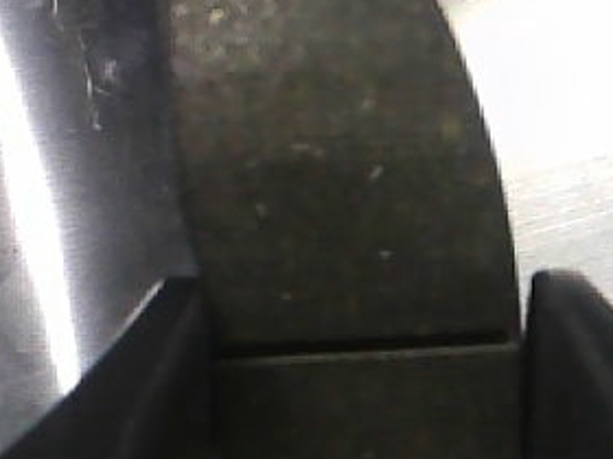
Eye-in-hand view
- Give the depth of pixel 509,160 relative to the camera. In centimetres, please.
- Approx. 31.8 cm.
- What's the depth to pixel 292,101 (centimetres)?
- Approx. 10.9 cm.
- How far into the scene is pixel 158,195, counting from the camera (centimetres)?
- Approx. 32.0 cm.
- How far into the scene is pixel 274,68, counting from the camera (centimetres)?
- Approx. 10.9 cm.
